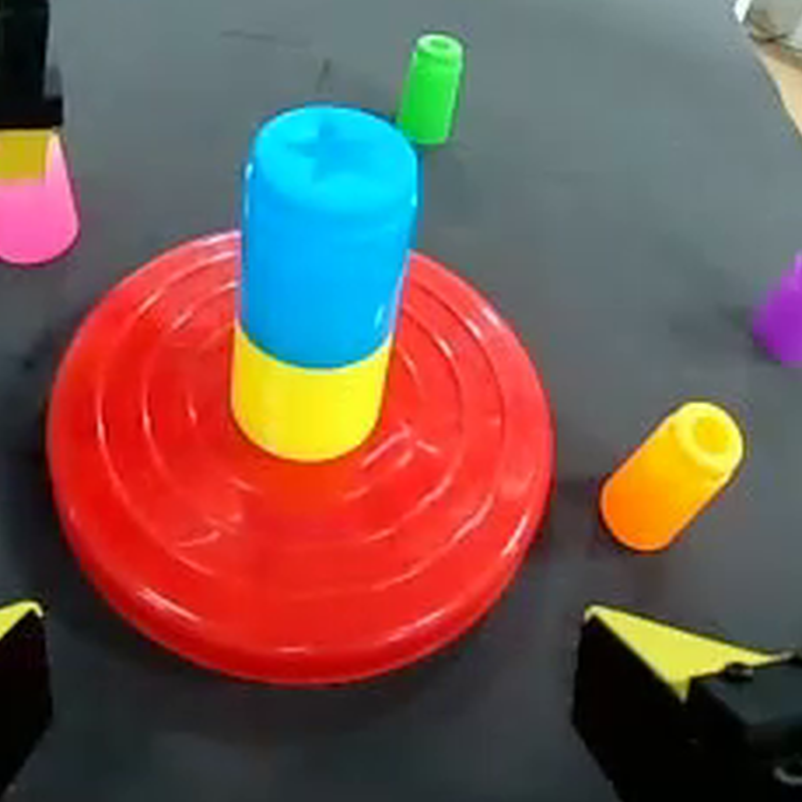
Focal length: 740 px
Query: If both were the same real size, which would look smaller in the photo: the yellow cylinder @ (x=295, y=411) or the green cylinder @ (x=436, y=68)?
A) the yellow cylinder
B) the green cylinder
Result: B
Query: If the robot clears objects from left to right in the image, which does it pick first, the yellow cylinder @ (x=295, y=411) or the green cylinder @ (x=436, y=68)?
A) the green cylinder
B) the yellow cylinder
Result: B
Query: If the orange cylinder @ (x=684, y=464) slid into the yellow cylinder @ (x=295, y=411), which way would the yellow cylinder @ (x=295, y=411) get knocked from the camera's view, right or left?
A) left
B) right
Result: A
Query: If this photo were turned upside down, would the orange cylinder @ (x=684, y=464) show up to the right or left of the green cylinder @ (x=436, y=68)?
A) right
B) left
Result: B
Query: In pixel coordinates where y counts downward from the top row, which of the blue cylinder @ (x=327, y=225) or the yellow cylinder @ (x=295, y=411) has the smaller y value?
A) the yellow cylinder
B) the blue cylinder
Result: B
